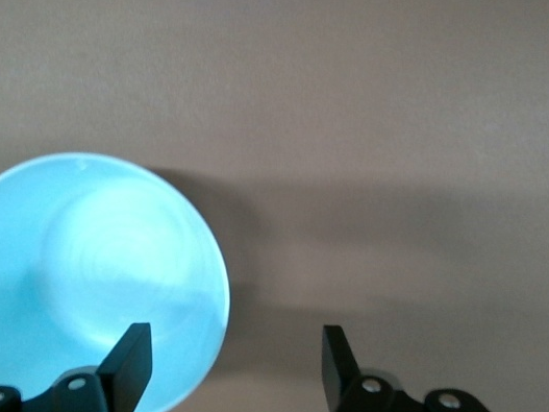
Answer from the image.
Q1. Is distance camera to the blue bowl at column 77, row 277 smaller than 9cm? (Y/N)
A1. N.

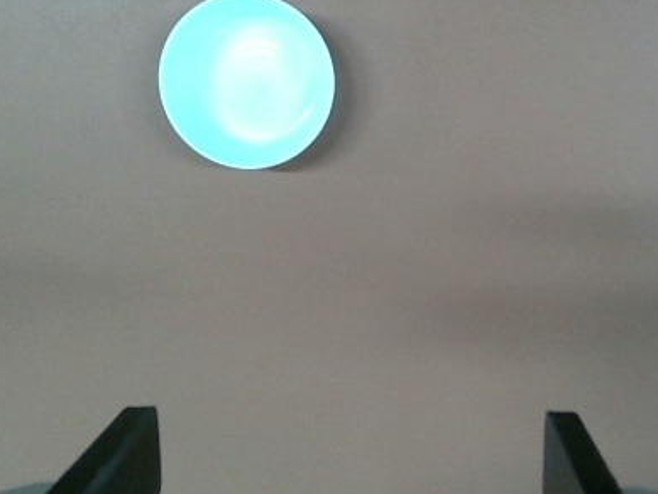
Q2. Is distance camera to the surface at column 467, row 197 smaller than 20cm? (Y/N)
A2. N.

